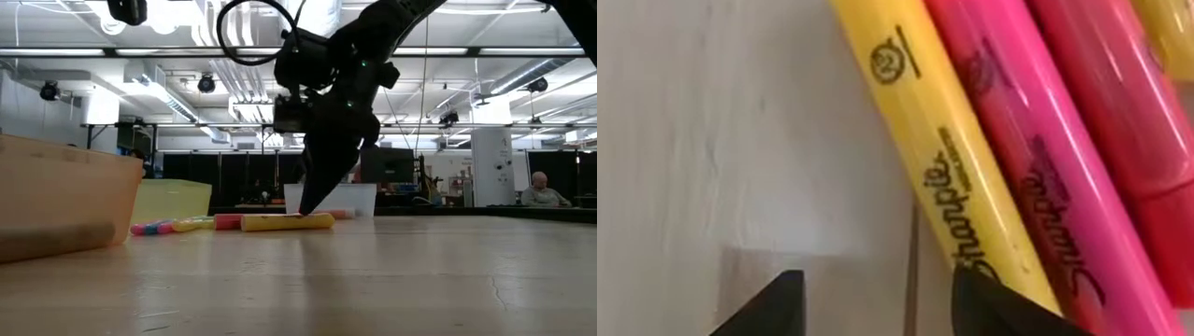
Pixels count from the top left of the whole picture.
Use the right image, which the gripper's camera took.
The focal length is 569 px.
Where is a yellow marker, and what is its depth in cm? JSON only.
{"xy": [940, 164], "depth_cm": 11.3}
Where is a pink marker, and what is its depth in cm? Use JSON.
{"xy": [1032, 180], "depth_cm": 11.3}
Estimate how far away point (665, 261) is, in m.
0.135
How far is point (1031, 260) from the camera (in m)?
0.111
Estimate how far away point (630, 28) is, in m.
0.139
